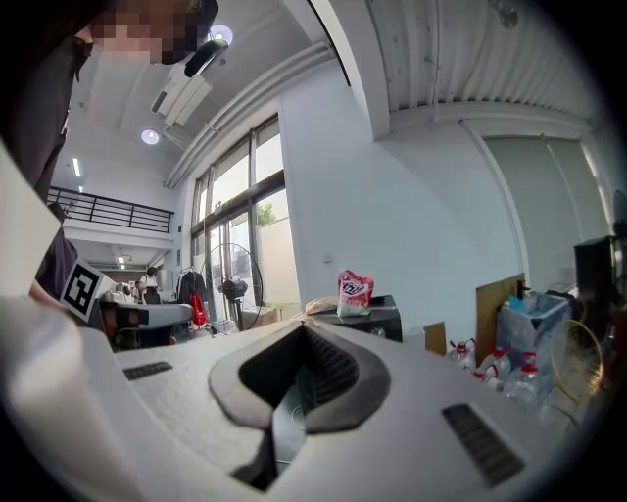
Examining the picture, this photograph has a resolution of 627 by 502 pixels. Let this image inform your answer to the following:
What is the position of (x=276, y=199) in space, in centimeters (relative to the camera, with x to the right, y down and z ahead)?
(-49.3, -81.8, 227.2)

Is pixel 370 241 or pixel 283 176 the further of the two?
pixel 283 176

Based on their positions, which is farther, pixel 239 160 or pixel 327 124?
pixel 239 160

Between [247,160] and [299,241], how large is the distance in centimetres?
240.6

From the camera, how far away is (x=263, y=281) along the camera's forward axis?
227.4 cm

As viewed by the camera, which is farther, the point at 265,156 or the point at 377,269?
the point at 265,156

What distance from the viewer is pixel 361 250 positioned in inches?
52.52

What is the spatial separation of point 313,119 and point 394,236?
6.327ft

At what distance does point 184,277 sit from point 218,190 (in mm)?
2143

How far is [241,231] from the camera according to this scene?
8.467 ft

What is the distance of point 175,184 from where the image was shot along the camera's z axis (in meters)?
3.693

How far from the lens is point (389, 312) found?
2.096 feet

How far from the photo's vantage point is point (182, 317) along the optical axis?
0.154 meters

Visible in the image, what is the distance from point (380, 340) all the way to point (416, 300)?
141.0 centimetres

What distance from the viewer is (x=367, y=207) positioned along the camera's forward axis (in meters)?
1.330

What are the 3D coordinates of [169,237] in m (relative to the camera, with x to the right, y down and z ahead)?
(-4.080, -0.378, 3.440)

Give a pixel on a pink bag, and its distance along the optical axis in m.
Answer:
(355, 291), 0.757 m

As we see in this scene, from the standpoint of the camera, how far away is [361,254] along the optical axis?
133.2cm
